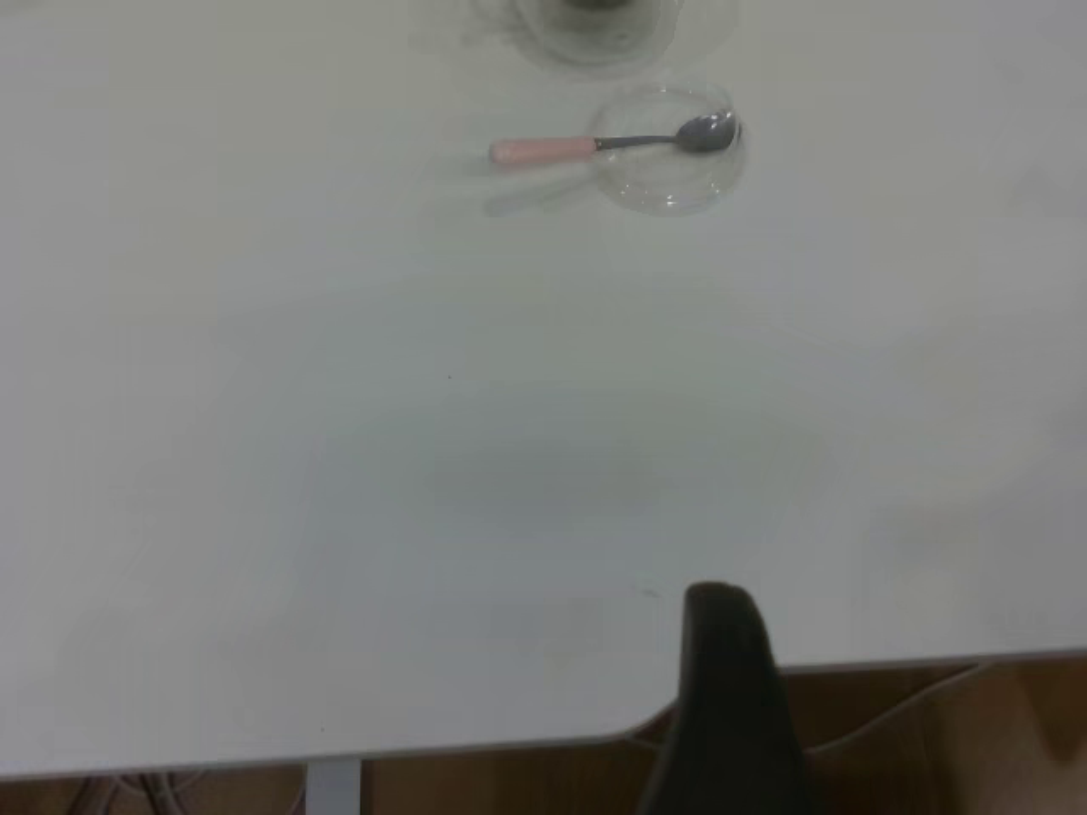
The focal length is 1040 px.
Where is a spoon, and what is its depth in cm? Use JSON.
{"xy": [707, 134], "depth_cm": 56.7}
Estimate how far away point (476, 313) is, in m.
0.53
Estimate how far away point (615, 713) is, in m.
0.44
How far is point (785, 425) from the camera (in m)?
0.50
